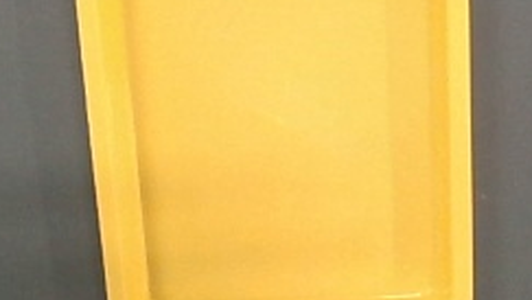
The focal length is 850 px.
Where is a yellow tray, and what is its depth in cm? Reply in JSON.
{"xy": [276, 112], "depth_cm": 61.8}
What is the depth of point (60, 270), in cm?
65.0
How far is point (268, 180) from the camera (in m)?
0.628
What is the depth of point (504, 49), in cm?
60.6
